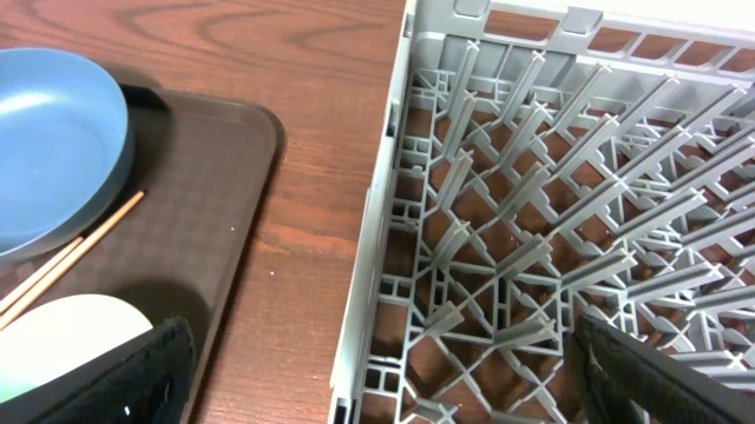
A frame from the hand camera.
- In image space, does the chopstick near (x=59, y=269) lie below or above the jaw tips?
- above
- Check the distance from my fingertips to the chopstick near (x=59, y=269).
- approximately 12.7 inches
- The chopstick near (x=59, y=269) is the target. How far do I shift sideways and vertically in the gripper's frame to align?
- left by 9.9 inches; down by 3.8 inches
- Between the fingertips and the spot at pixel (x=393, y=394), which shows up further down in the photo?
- the spot at pixel (x=393, y=394)
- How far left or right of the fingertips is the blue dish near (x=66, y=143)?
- left by 11.3 inches
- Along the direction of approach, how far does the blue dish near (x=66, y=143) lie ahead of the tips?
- approximately 10.7 inches
